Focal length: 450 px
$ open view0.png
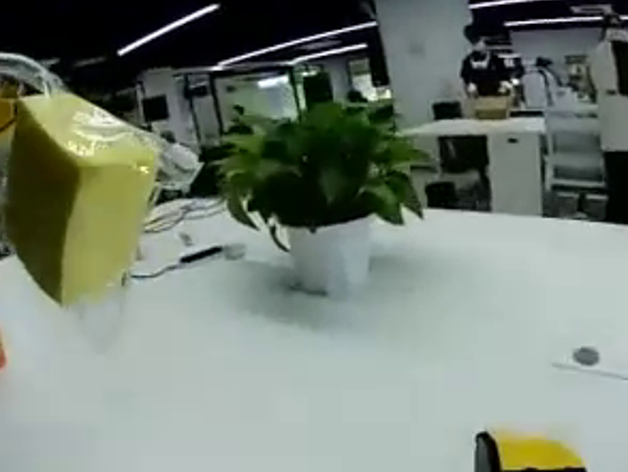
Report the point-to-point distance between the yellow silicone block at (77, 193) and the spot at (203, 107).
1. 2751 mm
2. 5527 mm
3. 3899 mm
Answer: 2. 5527 mm
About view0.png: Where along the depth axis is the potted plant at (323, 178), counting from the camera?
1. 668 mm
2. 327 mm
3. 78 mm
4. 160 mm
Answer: 1. 668 mm
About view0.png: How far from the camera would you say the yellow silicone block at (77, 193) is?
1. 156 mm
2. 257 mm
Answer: 1. 156 mm
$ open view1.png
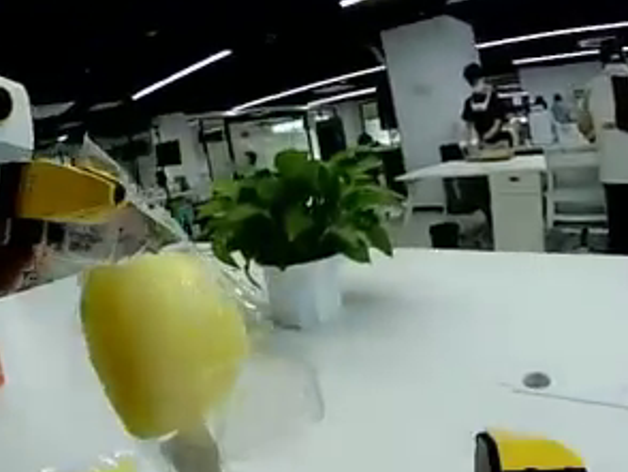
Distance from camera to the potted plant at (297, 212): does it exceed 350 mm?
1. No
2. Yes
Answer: 2. Yes
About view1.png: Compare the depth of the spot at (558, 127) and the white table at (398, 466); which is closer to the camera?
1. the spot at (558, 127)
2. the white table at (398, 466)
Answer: 2. the white table at (398, 466)
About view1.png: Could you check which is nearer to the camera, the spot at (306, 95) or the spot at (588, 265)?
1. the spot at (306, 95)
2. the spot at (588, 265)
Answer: 2. the spot at (588, 265)
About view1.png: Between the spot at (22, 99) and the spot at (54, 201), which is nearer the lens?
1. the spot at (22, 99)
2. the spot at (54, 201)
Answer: 2. the spot at (54, 201)
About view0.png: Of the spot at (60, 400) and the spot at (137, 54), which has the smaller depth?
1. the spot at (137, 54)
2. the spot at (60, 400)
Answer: 2. the spot at (60, 400)
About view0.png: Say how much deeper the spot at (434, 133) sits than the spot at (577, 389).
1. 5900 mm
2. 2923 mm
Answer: 2. 2923 mm
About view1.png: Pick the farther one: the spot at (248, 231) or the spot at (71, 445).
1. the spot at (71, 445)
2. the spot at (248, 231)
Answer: 2. the spot at (248, 231)
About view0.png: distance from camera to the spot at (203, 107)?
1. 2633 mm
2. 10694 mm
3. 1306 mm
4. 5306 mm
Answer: 4. 5306 mm
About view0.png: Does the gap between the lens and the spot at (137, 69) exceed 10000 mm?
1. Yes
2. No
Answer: 2. No
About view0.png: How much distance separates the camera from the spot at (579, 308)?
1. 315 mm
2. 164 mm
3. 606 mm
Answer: 3. 606 mm
